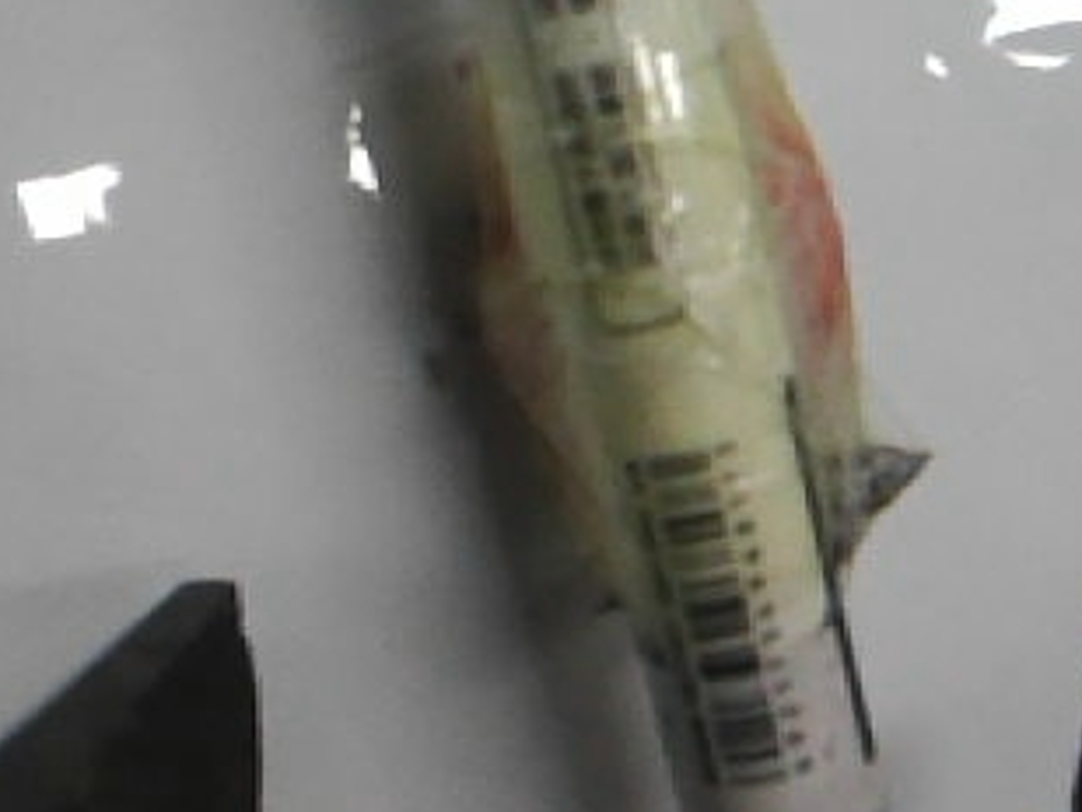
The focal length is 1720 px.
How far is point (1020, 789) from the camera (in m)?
0.151
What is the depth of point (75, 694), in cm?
9.4
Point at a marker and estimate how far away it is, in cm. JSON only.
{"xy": [663, 281], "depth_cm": 10.8}
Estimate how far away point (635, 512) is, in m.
0.111
